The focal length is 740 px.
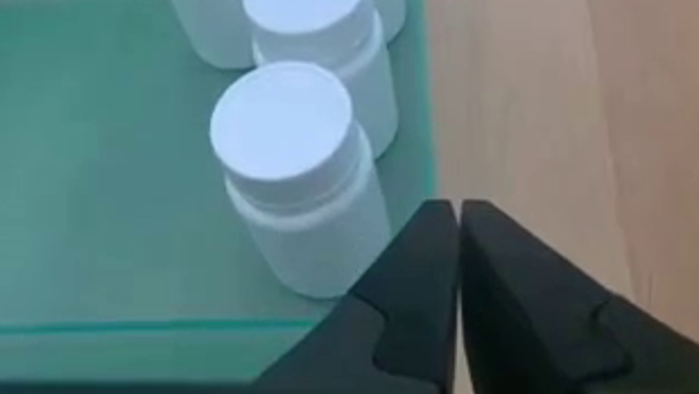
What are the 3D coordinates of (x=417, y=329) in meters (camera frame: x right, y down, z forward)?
(0.006, 0.012, 0.068)

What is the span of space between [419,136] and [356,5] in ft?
0.213

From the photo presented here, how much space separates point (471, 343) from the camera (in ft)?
0.317

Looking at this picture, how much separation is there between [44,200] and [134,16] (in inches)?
3.48

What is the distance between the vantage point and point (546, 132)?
0.813 feet

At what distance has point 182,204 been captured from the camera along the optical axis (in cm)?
25.6

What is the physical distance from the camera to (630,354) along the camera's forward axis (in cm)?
6.2

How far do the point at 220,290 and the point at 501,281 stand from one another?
0.170 metres

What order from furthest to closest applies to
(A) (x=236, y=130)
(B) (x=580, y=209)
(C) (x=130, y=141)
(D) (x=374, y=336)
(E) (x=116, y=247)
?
(C) (x=130, y=141)
(E) (x=116, y=247)
(B) (x=580, y=209)
(A) (x=236, y=130)
(D) (x=374, y=336)

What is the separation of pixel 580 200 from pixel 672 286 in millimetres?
38

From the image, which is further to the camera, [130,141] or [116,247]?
[130,141]

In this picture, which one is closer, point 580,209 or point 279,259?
point 279,259

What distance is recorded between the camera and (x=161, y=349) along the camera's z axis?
0.571 ft

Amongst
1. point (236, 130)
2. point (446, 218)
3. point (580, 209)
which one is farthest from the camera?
point (580, 209)

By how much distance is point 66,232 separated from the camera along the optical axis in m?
0.258

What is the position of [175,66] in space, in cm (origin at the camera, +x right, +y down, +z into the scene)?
(-6.8, -5.2, 28.9)

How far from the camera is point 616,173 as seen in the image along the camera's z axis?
9.29 inches

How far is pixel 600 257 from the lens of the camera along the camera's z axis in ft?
0.732

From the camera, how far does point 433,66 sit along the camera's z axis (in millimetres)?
269

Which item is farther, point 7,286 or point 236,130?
point 7,286

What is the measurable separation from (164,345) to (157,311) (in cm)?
7.1

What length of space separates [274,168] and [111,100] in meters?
0.137

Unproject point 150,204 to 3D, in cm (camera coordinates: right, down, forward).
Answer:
(-6.9, 0.2, 25.9)
